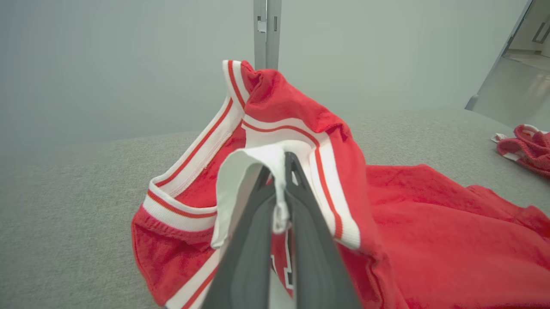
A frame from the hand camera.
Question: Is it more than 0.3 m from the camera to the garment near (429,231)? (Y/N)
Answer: N.

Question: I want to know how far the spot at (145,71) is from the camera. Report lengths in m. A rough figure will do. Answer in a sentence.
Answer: Along the camera's viewing axis, the spot at (145,71) is 0.52 m out.

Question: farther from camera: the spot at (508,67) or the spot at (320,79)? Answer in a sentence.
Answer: Measured from the camera, the farther of the spot at (508,67) and the spot at (320,79) is the spot at (508,67).

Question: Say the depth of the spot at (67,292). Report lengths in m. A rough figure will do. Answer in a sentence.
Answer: From the lens, the spot at (67,292) is about 0.14 m away.

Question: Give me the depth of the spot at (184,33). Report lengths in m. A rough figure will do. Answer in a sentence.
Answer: The z-distance from the camera to the spot at (184,33) is 0.50 m.

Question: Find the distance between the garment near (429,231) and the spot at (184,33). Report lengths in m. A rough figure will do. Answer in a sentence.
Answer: Taking depth into account, the garment near (429,231) and the spot at (184,33) are 0.59 m apart.

